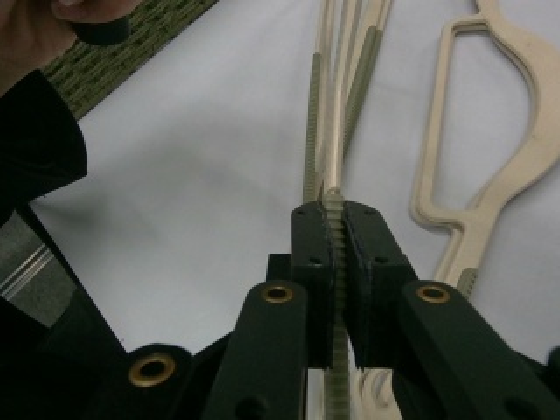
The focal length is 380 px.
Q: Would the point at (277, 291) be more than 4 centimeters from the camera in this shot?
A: Yes
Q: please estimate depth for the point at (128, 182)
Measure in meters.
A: Depth: 0.285 meters.
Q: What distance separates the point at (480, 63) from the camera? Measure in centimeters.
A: Its depth is about 22.4 centimeters.
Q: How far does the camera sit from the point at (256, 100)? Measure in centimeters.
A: 28.3 centimeters.
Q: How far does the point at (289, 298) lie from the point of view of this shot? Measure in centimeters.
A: Depth: 7.1 centimeters.
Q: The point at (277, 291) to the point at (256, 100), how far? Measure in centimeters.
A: About 23.0 centimeters apart.
